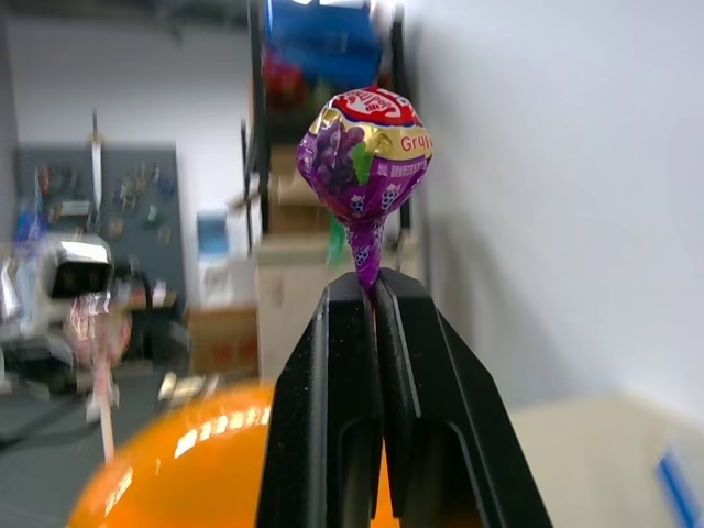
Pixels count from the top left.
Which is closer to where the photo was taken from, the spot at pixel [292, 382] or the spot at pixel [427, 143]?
Out of the spot at pixel [292, 382] and the spot at pixel [427, 143], closest to the camera is the spot at pixel [292, 382].
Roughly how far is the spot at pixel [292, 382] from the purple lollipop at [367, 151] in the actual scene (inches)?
Taking depth into account, the spot at pixel [292, 382] and the purple lollipop at [367, 151] are 1.9 inches apart.
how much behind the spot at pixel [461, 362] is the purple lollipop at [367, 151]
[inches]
The purple lollipop at [367, 151] sits deeper in the scene than the spot at pixel [461, 362], by 0.8 inches.
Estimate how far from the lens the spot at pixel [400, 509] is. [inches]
By my estimate, the spot at pixel [400, 509] is 2.6 inches from the camera.
